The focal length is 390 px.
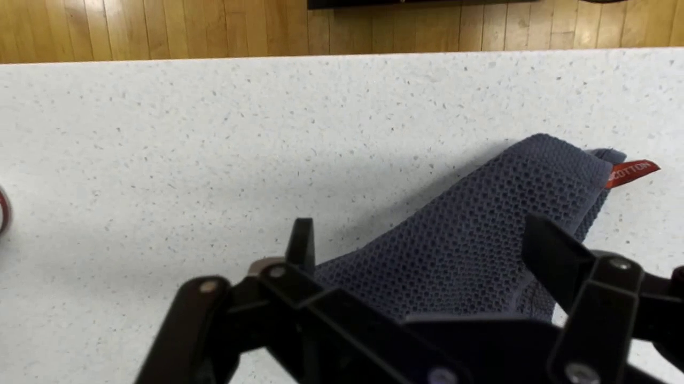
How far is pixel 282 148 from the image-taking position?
0.906 ft

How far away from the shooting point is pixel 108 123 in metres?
0.284

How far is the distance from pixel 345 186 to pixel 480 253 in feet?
0.329

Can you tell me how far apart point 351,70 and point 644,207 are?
8.53 inches

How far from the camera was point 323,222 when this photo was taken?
0.941ft

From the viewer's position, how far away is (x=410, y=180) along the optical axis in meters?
0.273

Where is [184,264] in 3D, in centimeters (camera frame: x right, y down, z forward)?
(-12.7, 6.1, 30.6)

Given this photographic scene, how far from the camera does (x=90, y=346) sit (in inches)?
13.15

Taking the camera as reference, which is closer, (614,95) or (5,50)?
(614,95)

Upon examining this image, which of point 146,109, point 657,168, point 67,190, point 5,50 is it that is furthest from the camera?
point 5,50

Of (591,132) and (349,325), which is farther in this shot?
(591,132)

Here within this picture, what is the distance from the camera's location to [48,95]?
0.283 m

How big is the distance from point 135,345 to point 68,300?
67 mm

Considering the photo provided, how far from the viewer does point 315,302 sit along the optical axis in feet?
0.310

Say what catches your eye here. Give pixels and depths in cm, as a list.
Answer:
- textured cloth [454, 234]: 23.7 cm
- red tag [633, 172]: 24.6 cm

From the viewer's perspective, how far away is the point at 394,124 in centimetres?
26.5

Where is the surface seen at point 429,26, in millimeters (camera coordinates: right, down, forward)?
(225, -432, 1043)

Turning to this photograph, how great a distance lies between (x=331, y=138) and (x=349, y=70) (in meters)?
0.048
